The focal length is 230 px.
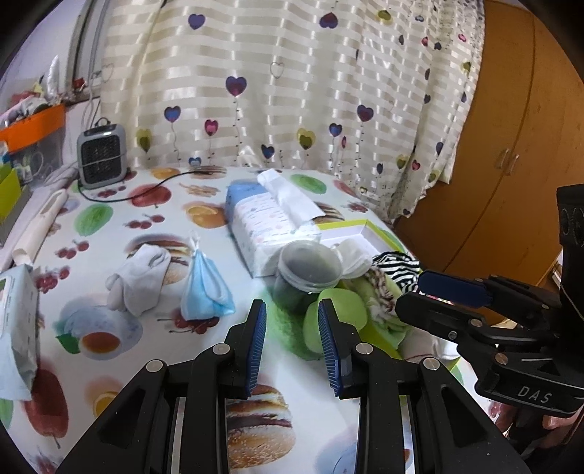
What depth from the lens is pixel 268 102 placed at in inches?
21.38

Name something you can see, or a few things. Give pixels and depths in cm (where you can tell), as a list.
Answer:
- tissue pack [266,219]: 26.0 cm
- black-and-white striped cloth [396,268]: 30.2 cm
- green-rimmed white box [365,228]: 40.1 cm
- grey heater [102,155]
- green sponge [351,306]: 19.9 cm
- blue face mask [206,288]: 21.6 cm

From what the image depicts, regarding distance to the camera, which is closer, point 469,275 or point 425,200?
point 469,275

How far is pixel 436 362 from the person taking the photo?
0.062m

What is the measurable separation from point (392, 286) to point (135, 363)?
0.924ft

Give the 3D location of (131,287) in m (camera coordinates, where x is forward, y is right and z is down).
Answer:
(0.173, -0.152, 0.038)

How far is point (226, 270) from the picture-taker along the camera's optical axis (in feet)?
0.904

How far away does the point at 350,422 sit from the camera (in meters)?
0.162

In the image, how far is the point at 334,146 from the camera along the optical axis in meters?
0.686

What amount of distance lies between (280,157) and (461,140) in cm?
82.8

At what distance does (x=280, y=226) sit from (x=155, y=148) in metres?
0.498

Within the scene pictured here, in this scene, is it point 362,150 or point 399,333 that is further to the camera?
point 362,150

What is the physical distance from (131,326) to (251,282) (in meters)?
0.154

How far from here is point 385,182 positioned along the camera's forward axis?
0.912 metres

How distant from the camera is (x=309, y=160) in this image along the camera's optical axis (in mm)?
737

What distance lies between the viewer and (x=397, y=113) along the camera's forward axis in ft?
2.258

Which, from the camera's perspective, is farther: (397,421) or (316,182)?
(316,182)

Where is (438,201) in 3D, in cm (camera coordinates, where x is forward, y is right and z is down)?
(89.5, 70.2, -22.1)
